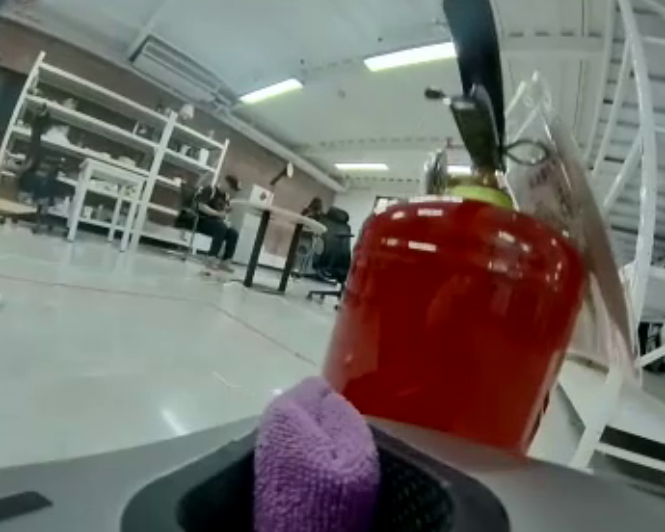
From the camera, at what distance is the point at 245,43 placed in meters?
3.107

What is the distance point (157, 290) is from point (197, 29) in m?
3.518

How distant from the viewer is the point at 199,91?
3979mm

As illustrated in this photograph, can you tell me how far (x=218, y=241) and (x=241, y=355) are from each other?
2826mm

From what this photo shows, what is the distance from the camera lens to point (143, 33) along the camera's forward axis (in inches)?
108.51

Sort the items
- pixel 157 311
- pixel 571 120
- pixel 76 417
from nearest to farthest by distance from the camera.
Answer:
1. pixel 76 417
2. pixel 157 311
3. pixel 571 120

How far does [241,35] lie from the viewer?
9.732ft

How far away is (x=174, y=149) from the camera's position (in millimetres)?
4155

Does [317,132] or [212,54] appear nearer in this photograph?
[212,54]

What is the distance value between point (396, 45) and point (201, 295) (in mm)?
3117

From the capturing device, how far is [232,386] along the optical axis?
0.681 meters

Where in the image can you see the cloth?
(307, 515)

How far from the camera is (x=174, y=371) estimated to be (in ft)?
2.158

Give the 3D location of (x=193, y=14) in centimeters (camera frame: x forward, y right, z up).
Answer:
(262.8, -162.4, 300.1)

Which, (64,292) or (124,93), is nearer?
(64,292)

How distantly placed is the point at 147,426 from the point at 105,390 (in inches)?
5.54

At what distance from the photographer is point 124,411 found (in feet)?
1.410

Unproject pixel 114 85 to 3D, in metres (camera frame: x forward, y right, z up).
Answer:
(3.347, -3.248, 2.734)
